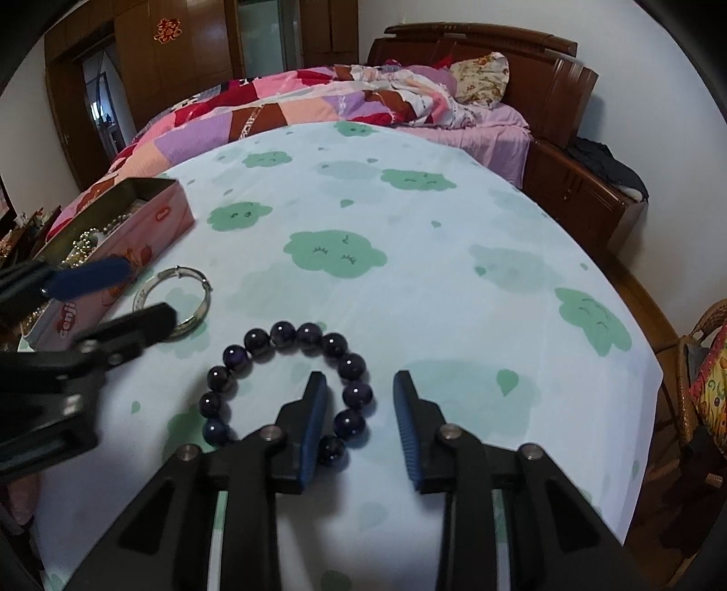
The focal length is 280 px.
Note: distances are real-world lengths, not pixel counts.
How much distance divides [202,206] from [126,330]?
0.666ft

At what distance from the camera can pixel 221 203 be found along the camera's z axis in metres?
0.239

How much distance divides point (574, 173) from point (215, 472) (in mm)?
1315

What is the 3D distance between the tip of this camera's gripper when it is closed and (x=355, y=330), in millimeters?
29

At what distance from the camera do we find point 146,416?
113 millimetres

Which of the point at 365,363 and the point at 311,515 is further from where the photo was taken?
the point at 365,363

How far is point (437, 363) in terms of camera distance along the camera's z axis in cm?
12.7

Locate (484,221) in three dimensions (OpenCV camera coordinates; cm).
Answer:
(10.1, -7.0, 19.4)

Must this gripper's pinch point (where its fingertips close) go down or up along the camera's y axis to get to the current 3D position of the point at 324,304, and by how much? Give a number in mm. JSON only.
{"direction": "up", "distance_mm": 40}

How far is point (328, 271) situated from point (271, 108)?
841 millimetres

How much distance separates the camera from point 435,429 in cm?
7.9

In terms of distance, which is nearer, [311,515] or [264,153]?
[311,515]

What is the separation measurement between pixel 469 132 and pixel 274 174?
0.953 m

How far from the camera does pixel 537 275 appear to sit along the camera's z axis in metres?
0.154

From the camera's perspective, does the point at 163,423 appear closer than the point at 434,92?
Yes

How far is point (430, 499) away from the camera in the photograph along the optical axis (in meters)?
0.088

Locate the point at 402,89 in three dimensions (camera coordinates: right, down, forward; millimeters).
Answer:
(196, -913, 870)

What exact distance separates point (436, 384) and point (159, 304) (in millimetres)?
131

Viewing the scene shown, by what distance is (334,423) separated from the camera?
10.9cm

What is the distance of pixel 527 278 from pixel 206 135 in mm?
855

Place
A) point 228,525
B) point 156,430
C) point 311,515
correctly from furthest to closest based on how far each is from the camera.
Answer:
point 156,430 > point 311,515 > point 228,525

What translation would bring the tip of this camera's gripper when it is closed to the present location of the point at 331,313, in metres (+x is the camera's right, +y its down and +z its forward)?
(-0.014, -0.035, 0.022)

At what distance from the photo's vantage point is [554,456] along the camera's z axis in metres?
0.086

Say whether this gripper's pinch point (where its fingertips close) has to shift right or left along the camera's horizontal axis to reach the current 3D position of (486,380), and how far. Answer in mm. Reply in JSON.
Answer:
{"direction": "right", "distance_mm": 60}

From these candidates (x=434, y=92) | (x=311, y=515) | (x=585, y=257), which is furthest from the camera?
(x=434, y=92)

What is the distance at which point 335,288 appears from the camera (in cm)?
16.2

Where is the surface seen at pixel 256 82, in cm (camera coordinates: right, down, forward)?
(-39.7, -91.2, 78.3)
